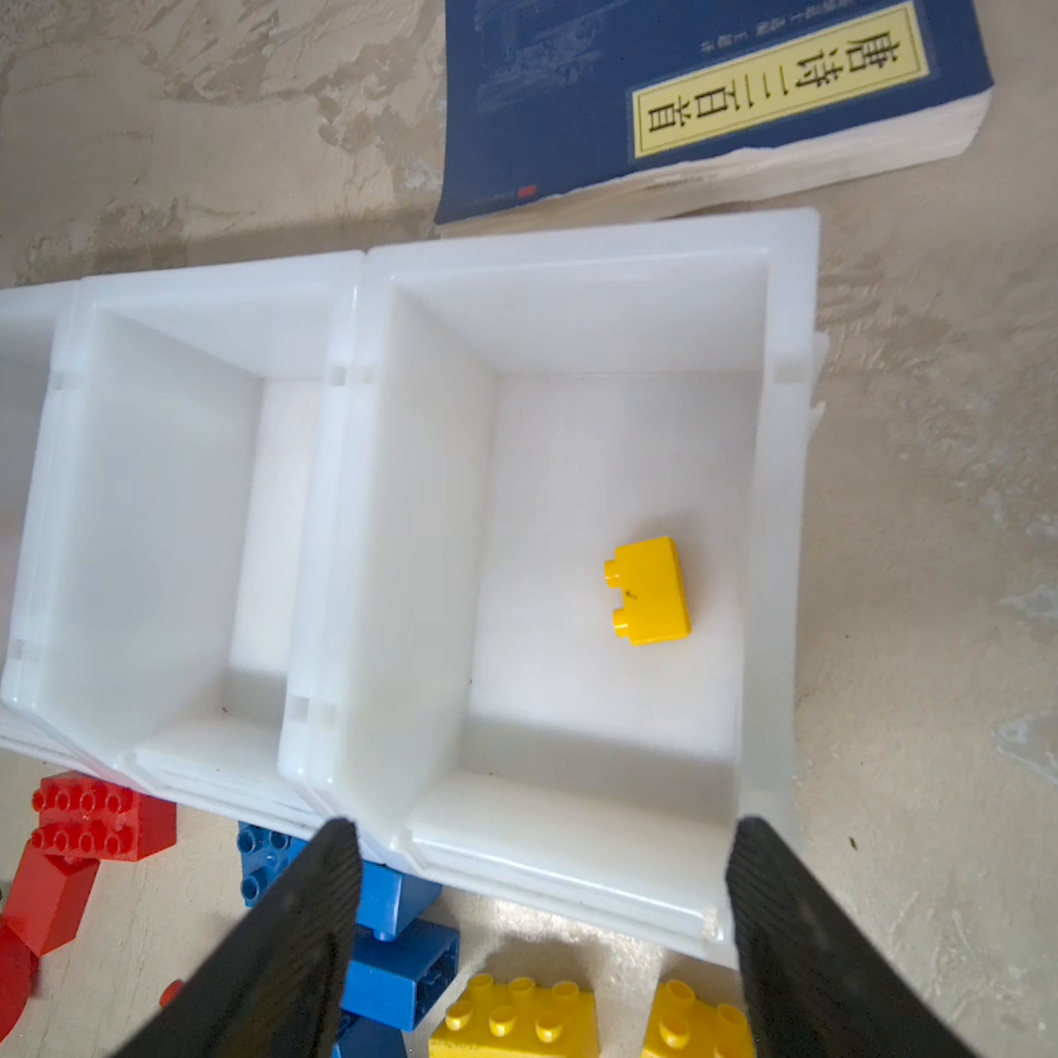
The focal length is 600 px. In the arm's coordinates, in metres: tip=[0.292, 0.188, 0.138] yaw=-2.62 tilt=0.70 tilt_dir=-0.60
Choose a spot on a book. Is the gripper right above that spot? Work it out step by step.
Book: pixel (622, 108)
Spot straight below the gripper: (659, 730)
Error right in the picture ≈ -0.003 m
Error up in the picture ≈ 0.212 m
Picture right, in the arm's axes = (cos(yaw), sin(yaw)) = (cos(-2.62), sin(-2.62)) = (-0.867, -0.498)
Picture up, in the arm's axes = (-sin(yaw), cos(yaw)) = (0.498, -0.867)
Move = error right · picture right + error up · picture up = -0.003 · (-0.867, -0.498) + 0.212 · (0.498, -0.867) = (0.108, -0.182) m
New position = tip + move = (0.292, 0.188) + (0.108, -0.182) = (0.400, 0.006) m
Distance to move = √(0.108² + (-0.182)²) = 0.212 m
Lined up (within 0.02 m)? 0.212 ≥ 0.02, so no
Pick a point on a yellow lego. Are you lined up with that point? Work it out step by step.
Yellow lego: pixel (645, 575)
Spot straight below the gripper: (659, 730)
Error right in the picture ≈ 0.000 m
Error up in the picture ≈ 0.050 m
Picture right, in the arm's axes = (cos(yaw), sin(yaw)) = (cos(-2.62), sin(-2.62)) = (-0.867, -0.498)
Picture up, in the arm's axes = (-sin(yaw), cos(yaw)) = (0.498, -0.867)
Move = error right · picture right + error up · picture up = 0.000 · (-0.867, -0.498) + 0.050 · (0.498, -0.867) = (0.025, -0.043) m
New position = tip + move = (0.292, 0.188) + (0.025, -0.043) = (0.317, 0.145) m
Distance to move = √(0.025² + (-0.043)²) = 0.050 m
Lined up (within 0.02 m)? 0.050 ≥ 0.02, so no
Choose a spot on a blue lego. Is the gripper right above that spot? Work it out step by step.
Blue lego: pixel (398, 979)
Spot straight below the gripper: (659, 730)
Error right in the picture ≈ -0.085 m
Error up in the picture ≈ -0.076 m
Picture right, in the arm's axes = (cos(yaw), sin(yaw)) = (cos(-2.62), sin(-2.62)) = (-0.867, -0.498)
Picture up, in the arm's axes = (-sin(yaw), cos(yaw)) = (0.498, -0.867)
Move = error right · picture right + error up · picture up = -0.085 · (-0.867, -0.498) + (-0.076) · (0.498, -0.867) = (0.036, 0.108) m
New position = tip + move = (0.292, 0.188) + (0.036, 0.108) = (0.328, 0.296) m
Distance to move = √(0.036² + 0.108²) = 0.114 m
Lined up (within 0.02 m)? 0.114 ≥ 0.02, so no
